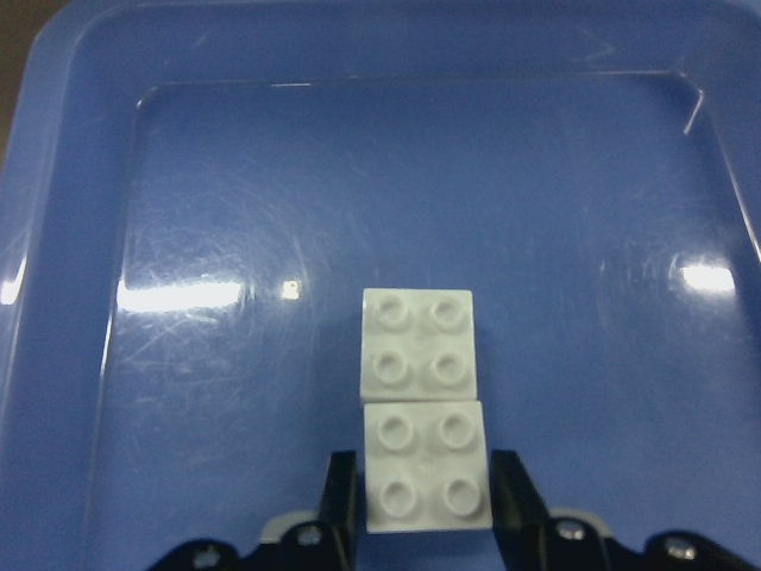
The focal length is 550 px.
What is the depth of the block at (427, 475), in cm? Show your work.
Physical span: about 3.1 cm
Endpoints: (425, 403), (429, 530)
Apparent span = sqrt((429 - 425)^2 + (530 - 403)^2) = 127 px
Depth = focal length * physical span / apparent span = 550 * 3.1 / 127 = 13.4 cm
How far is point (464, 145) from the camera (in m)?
0.204
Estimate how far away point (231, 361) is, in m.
0.172
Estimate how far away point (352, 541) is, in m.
0.127
